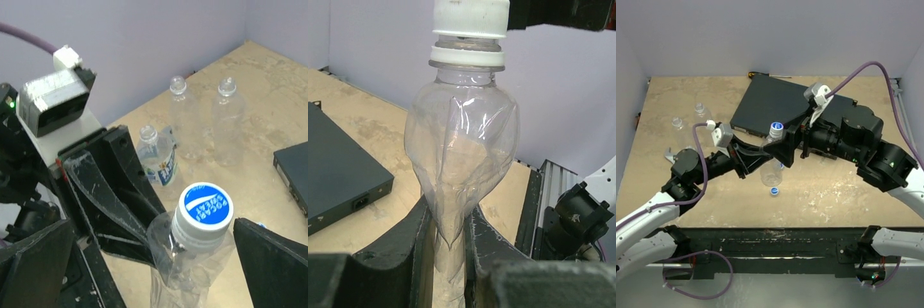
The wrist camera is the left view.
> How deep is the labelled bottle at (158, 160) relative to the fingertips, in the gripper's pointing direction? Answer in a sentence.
Moving straight along its axis, the tool tip reaches the level of the labelled bottle at (158, 160) after 28.4 cm.
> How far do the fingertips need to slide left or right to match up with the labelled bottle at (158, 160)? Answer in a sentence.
Laterally, the labelled bottle at (158, 160) lies away from the gripper tips by 0.8 cm to the right.
